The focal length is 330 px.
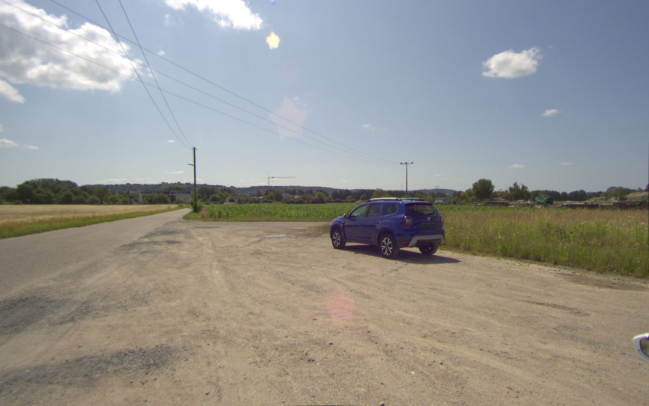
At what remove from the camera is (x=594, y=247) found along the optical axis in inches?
331

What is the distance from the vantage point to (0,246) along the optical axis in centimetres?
1013

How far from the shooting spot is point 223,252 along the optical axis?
10003 millimetres

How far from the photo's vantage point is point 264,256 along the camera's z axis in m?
9.15

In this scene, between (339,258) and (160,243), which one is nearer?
(339,258)

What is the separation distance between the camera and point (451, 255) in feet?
31.3

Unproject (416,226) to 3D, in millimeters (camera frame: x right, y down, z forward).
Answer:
(2462, 547, 9104)

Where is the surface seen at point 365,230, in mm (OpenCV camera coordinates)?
(1181, 733, 10271)

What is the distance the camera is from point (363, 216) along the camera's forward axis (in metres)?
10.4

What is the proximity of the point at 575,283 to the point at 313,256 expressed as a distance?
19.7 feet

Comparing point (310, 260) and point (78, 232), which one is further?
point (78, 232)

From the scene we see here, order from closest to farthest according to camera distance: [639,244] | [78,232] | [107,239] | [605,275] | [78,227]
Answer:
[605,275]
[639,244]
[107,239]
[78,232]
[78,227]

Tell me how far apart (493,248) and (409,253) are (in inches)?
113

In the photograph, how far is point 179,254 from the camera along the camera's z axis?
9517 millimetres

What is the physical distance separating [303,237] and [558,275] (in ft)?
29.6

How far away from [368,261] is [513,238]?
16.5 ft

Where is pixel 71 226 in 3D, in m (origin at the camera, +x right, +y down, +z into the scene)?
(-14.01, 1.10, 18.25)

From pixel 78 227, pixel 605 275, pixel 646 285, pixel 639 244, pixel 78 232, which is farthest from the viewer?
pixel 78 227

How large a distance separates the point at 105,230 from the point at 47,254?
25.5ft

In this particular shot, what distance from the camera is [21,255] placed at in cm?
860

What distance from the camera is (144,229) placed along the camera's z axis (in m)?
17.7

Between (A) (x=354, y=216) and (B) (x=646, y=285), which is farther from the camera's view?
(A) (x=354, y=216)

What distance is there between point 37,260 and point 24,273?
1.79m
